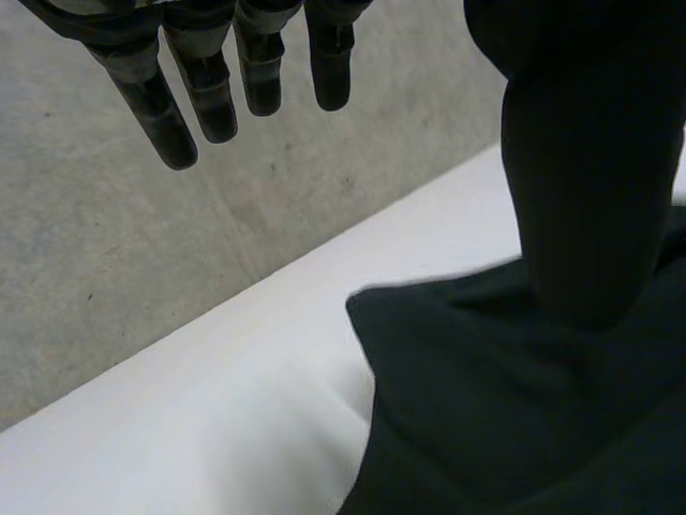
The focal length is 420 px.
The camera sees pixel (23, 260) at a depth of 0.507m.
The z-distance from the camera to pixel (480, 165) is 0.816m.
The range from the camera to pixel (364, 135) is 0.723m.
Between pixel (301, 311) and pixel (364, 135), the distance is 0.349m.
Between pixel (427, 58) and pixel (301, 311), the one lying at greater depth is pixel (427, 58).
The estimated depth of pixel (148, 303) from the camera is 0.588m.
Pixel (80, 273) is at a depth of 0.540m.
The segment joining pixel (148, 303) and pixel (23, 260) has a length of 0.154m.
